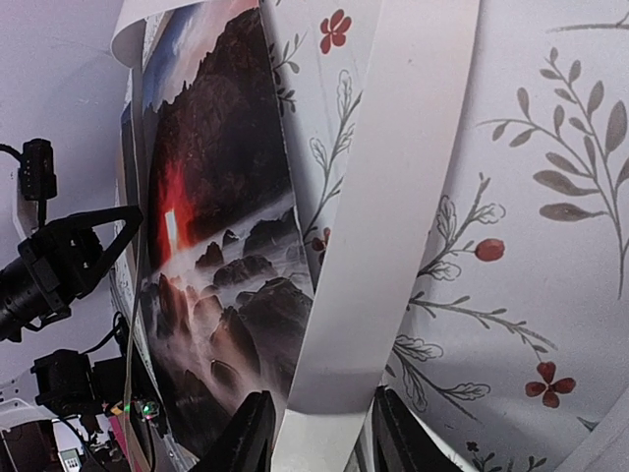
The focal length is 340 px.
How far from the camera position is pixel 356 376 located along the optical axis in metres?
0.093

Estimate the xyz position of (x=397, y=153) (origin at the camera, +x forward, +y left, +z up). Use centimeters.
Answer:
(8.1, -2.0, 2.0)

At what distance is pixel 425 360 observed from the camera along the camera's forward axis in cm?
9.1

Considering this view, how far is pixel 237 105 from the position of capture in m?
0.148

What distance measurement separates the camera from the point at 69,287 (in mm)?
220

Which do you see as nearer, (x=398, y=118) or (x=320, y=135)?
(x=398, y=118)

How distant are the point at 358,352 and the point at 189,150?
16.6 centimetres

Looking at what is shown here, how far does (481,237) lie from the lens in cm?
7.7

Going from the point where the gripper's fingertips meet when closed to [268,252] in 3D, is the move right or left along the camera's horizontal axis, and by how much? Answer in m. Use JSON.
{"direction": "left", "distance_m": 0.021}

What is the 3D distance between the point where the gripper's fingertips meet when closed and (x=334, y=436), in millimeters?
17

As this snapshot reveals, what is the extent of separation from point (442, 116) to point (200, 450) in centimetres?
32.4

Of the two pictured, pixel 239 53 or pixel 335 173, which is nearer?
pixel 335 173

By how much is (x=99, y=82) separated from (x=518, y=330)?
1.751 feet

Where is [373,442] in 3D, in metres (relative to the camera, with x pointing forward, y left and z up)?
(0.098, -0.020, -0.071)

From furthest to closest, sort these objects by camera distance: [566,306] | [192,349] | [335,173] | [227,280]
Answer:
[192,349] → [227,280] → [335,173] → [566,306]

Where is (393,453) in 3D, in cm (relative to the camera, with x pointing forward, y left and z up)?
(6.9, -1.9, -5.4)

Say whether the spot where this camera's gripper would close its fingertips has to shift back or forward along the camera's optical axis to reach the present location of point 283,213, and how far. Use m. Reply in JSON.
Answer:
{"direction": "forward", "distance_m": 0.033}

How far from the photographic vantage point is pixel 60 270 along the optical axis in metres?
0.216

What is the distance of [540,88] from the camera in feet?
0.199

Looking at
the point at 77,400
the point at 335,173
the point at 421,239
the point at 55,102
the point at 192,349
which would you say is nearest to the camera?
the point at 421,239

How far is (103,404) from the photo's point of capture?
351mm

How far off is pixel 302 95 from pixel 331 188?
3.9 cm

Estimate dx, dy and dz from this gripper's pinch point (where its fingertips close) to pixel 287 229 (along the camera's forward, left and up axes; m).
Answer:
(0.033, 0.012, 0.054)

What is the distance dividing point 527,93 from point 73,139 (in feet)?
1.739

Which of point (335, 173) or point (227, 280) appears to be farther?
point (227, 280)

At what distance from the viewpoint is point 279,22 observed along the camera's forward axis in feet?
0.417

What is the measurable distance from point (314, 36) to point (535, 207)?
0.098 meters
